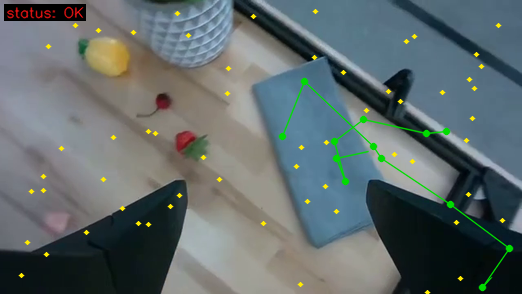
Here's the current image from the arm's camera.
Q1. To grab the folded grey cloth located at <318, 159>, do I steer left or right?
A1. Right.

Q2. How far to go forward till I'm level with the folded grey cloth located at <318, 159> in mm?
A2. Approx. 242 millimetres.

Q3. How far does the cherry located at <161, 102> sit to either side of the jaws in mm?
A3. 146 millimetres to the left.

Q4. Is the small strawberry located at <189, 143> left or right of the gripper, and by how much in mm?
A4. 102 millimetres to the left.

